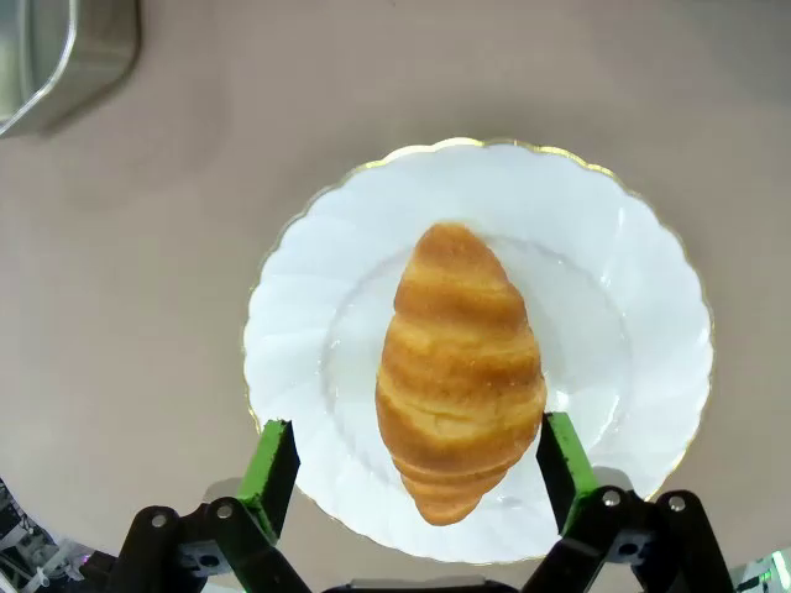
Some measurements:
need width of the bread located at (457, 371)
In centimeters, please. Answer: 6.4
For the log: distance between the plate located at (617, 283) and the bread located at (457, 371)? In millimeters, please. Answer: 75
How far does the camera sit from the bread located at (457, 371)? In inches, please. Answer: 6.0
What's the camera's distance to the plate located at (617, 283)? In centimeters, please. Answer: 16.4
